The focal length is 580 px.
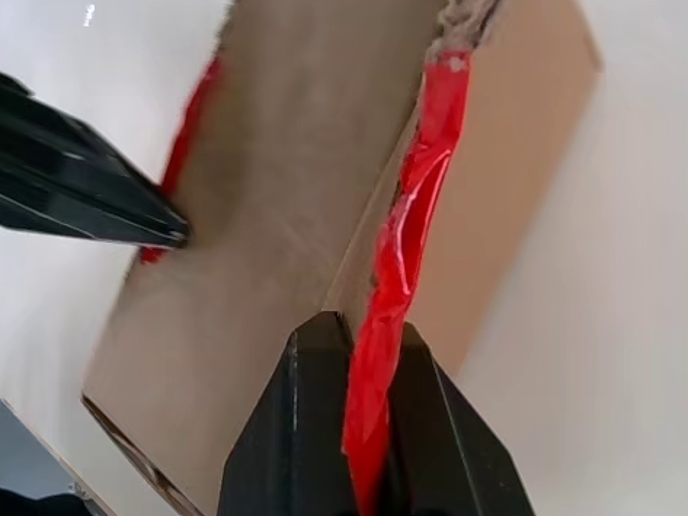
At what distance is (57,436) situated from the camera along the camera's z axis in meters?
0.283

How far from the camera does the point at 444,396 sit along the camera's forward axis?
6.8 centimetres

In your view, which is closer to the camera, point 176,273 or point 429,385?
point 429,385

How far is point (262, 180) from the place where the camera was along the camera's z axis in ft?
0.403

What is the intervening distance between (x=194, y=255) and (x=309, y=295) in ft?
0.105

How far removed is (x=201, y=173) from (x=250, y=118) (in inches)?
0.73

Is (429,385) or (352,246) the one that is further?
(352,246)

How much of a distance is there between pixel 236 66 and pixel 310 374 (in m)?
0.094

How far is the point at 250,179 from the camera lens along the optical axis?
12.4cm

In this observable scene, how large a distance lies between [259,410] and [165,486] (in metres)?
0.076

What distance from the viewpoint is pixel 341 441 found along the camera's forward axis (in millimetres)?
61

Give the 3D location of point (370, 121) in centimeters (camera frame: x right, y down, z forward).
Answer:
(0.5, -2.6, 11.3)

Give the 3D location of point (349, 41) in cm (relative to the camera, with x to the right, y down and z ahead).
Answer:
(0.1, -4.5, 12.2)

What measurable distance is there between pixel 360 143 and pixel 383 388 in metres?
0.061

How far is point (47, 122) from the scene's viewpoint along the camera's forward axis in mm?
134

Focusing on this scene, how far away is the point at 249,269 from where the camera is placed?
0.122m

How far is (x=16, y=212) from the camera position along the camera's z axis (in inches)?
5.22

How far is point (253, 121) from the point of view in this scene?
5.07 inches

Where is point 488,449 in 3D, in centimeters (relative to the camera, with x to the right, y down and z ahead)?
(1.6, 2.1, 6.4)

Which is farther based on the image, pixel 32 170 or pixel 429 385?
pixel 32 170

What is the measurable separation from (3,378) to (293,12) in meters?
0.283
